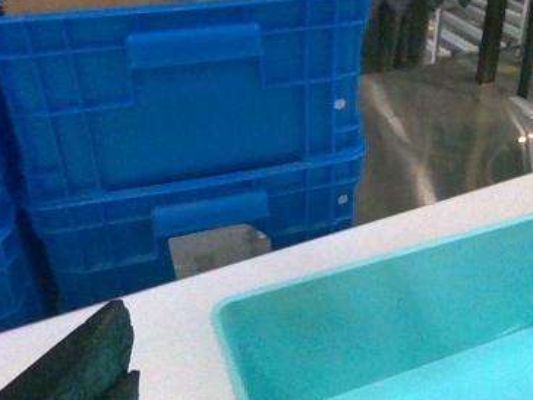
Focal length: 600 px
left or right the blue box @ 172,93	Left.
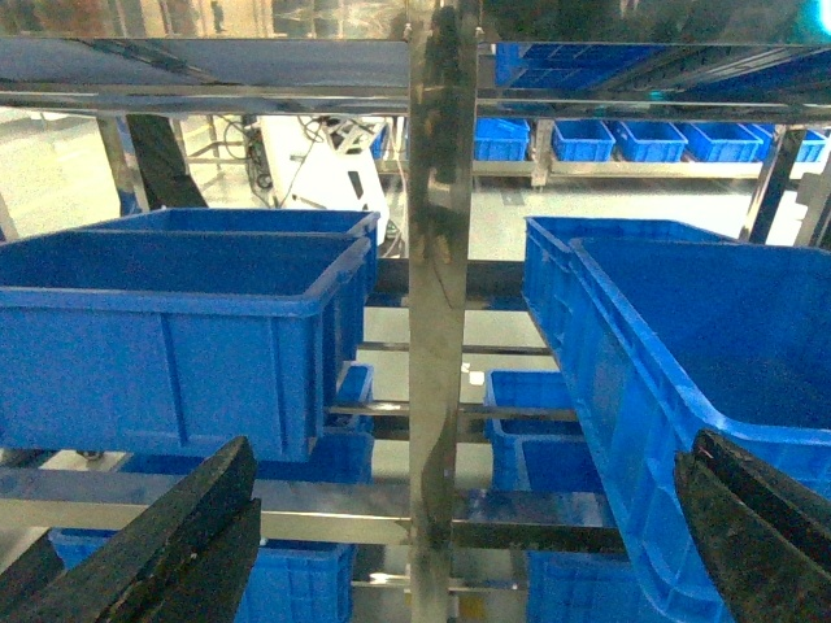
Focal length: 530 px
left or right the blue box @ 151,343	Left.
